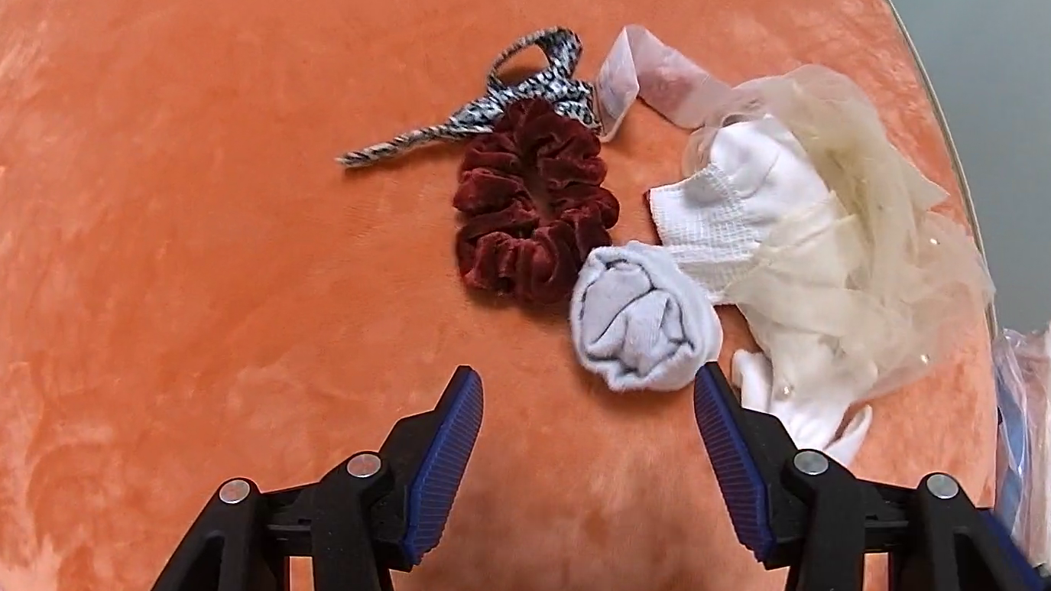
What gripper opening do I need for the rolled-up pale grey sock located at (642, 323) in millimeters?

52 millimeters

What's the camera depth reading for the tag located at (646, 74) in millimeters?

236 millimeters

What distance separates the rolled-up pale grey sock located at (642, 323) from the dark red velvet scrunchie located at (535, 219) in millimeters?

67 millimeters

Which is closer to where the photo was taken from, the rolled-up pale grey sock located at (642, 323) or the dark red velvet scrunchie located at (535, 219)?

the rolled-up pale grey sock

